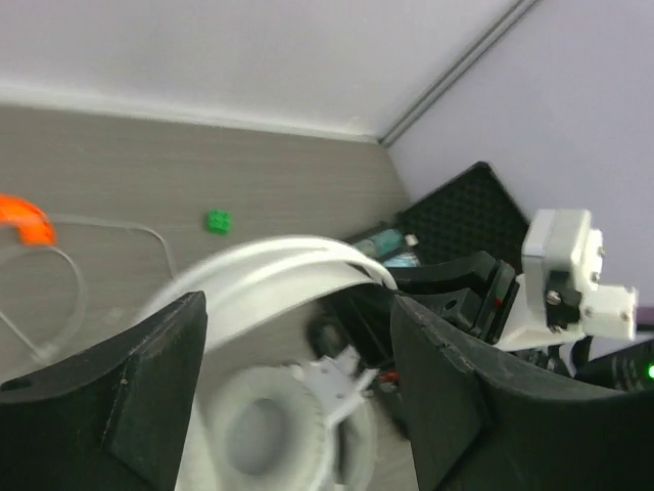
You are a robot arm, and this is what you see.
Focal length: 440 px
Report the depth value at the point at 29,295. (Unit: mm)
Answer: 479 mm.
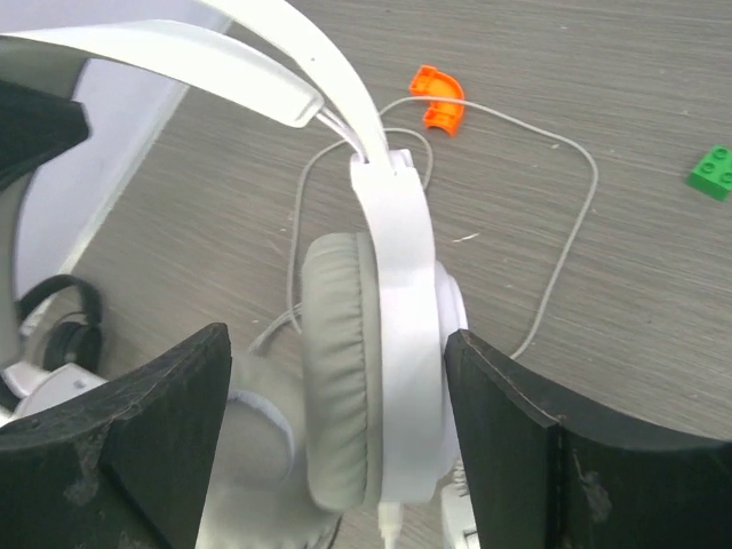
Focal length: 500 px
Report the depth value at the point at 101,104. (Unit: mm)
Answer: 640 mm.
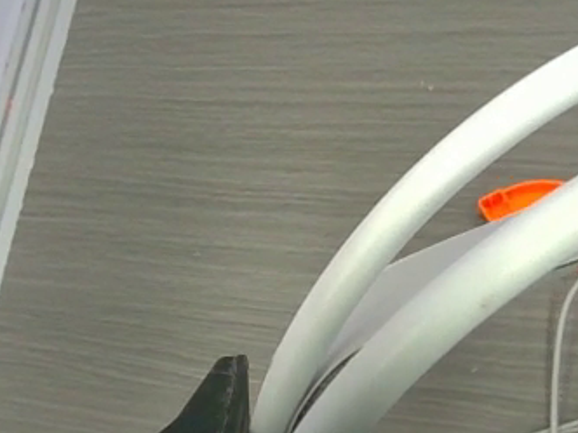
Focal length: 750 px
Report the depth value at the point at 150,392. (Unit: mm)
Answer: 471 mm.
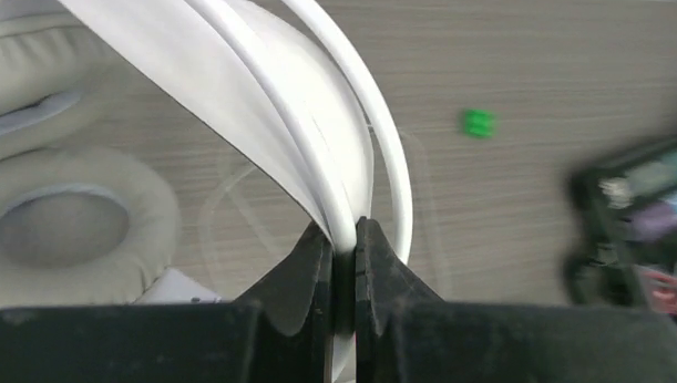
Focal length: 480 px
Report the depth value at the point at 123,380. (Unit: mm)
Answer: 31 mm.
